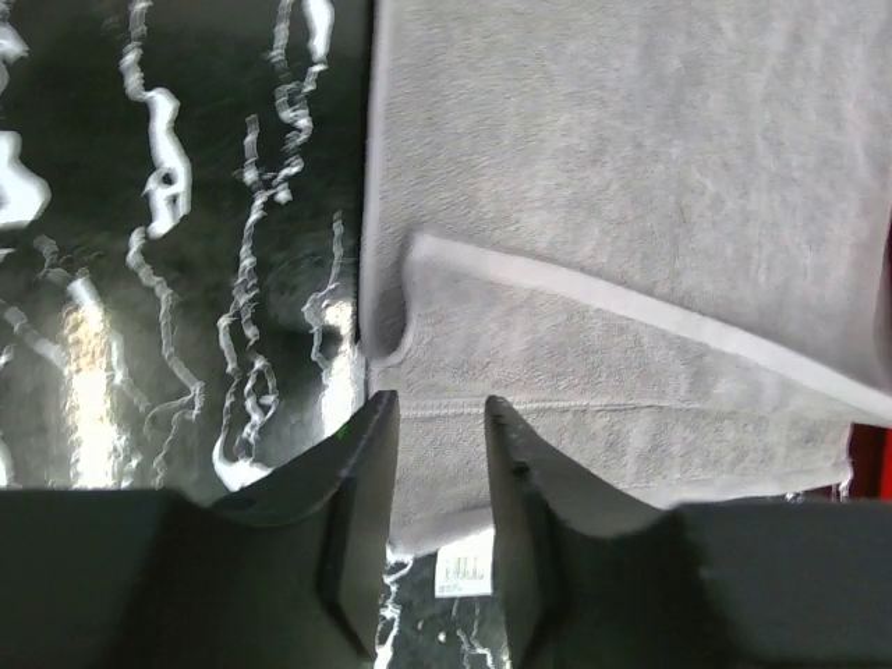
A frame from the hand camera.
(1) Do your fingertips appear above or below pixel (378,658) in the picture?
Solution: above
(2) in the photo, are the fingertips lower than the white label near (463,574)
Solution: nope
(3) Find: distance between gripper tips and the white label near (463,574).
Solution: around 0.157 m
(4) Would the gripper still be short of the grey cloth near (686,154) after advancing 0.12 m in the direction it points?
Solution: yep
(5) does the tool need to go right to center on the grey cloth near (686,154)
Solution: yep
